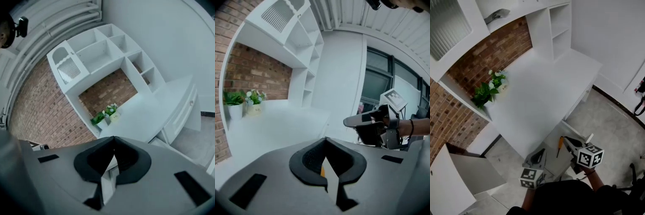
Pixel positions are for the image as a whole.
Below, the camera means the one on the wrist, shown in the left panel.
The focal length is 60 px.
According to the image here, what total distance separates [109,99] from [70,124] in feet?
2.170

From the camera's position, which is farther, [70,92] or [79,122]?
[79,122]

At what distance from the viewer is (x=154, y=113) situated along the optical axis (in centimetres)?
31.6

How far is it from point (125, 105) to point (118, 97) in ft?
0.532

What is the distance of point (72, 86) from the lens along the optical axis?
1.728ft

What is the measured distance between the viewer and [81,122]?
869 millimetres

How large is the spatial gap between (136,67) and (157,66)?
365 millimetres

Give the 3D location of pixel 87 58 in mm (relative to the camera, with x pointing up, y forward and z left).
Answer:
(621, 680, 268)

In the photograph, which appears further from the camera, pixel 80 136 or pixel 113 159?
pixel 80 136

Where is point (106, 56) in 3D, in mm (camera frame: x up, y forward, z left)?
(732, 763, 33)

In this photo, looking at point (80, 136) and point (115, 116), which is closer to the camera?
point (115, 116)

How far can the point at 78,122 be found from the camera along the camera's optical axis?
86.8cm

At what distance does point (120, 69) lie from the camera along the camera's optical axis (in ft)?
2.788

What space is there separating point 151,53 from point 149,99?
0.806 m

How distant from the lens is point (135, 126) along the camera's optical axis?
0.351 m

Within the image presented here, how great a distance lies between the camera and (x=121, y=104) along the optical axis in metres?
0.873

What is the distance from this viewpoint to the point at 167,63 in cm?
54.2
